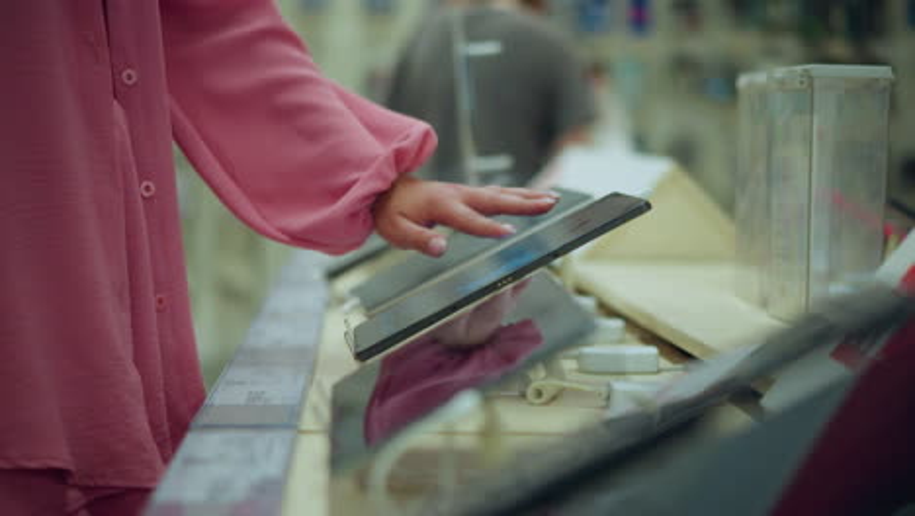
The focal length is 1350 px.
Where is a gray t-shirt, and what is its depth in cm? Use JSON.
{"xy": [497, 90], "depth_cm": 250.7}
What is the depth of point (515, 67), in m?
2.504
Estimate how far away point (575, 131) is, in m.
2.578
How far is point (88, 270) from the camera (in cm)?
113.1
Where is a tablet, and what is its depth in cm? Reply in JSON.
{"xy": [493, 272], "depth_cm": 109.5}
